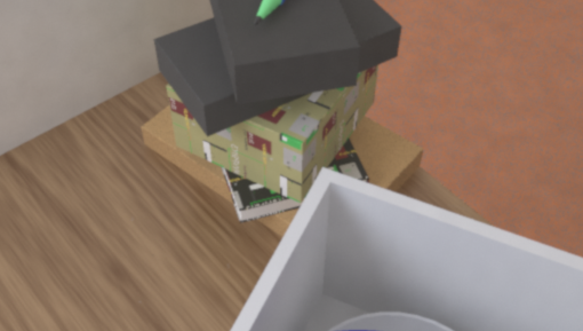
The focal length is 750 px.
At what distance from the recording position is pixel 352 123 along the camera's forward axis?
0.764 metres

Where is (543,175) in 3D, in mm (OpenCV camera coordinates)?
(609, 25, 1800)

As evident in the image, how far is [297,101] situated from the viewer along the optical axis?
0.686 m

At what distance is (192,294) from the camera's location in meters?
0.708

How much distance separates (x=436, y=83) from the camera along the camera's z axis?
200.9cm

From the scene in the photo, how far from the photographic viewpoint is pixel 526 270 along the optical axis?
553mm

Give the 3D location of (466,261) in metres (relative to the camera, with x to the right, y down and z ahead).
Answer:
(0.136, 0.074, 0.576)

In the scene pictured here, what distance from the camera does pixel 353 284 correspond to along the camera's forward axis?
2.197 ft

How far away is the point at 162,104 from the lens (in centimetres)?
87.2

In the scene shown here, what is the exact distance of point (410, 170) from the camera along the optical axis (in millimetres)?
793

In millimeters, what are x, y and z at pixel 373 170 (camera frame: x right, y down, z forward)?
(84, 5, 771)

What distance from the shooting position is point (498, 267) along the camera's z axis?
564mm
